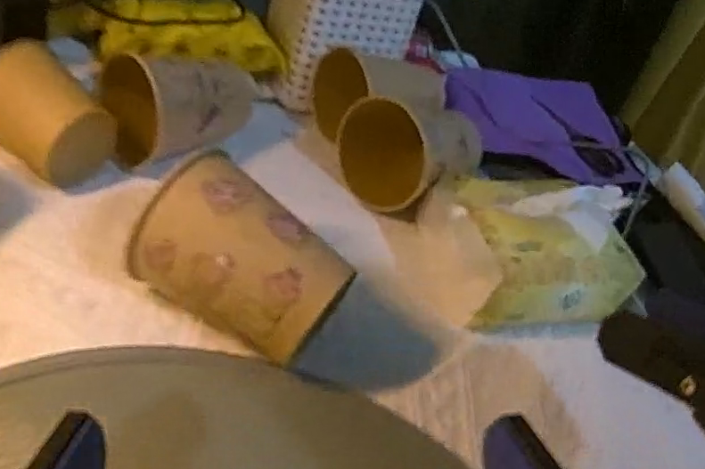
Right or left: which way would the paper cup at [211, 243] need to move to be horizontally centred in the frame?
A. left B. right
B
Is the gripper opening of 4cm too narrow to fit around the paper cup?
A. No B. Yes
B
